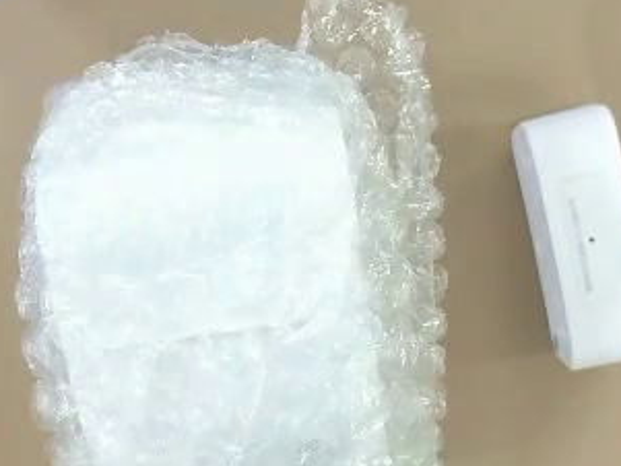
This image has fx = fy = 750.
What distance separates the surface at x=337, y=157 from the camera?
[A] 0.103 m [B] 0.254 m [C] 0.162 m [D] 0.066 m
A
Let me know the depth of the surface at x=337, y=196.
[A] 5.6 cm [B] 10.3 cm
B
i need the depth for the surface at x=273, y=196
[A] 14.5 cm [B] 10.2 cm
B
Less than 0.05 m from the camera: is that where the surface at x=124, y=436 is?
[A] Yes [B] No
B
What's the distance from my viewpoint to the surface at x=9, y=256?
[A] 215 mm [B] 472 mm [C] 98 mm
B
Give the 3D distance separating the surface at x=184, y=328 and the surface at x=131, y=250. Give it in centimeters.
1.3 cm
